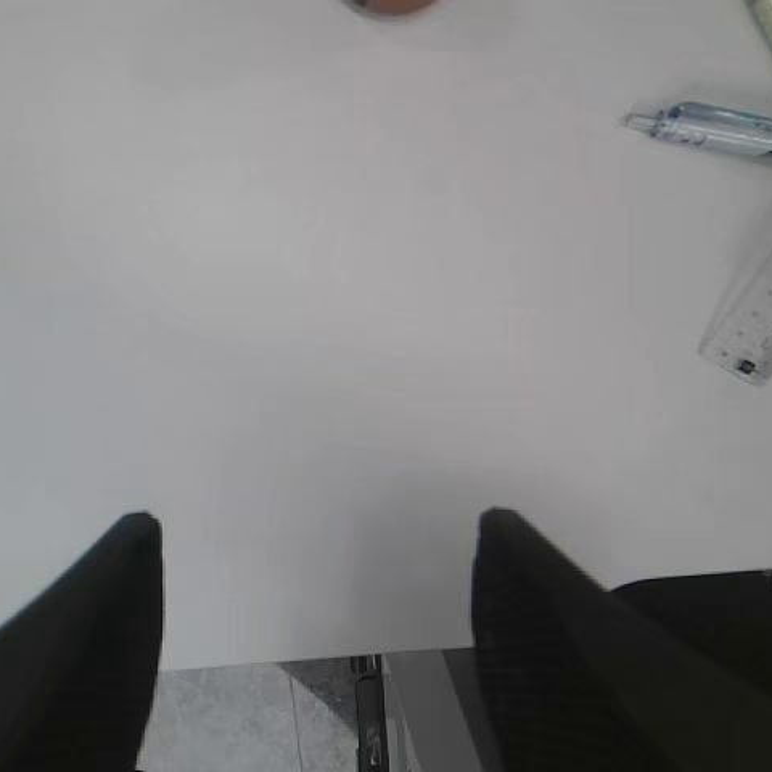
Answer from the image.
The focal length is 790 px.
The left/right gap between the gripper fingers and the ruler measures 19.1 cm to the right.
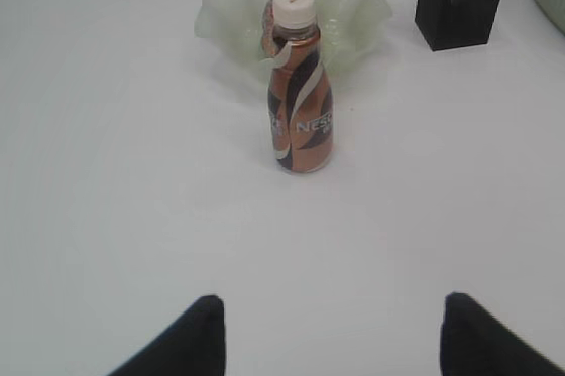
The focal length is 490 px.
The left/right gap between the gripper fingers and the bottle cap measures 2.5 cm to the left.
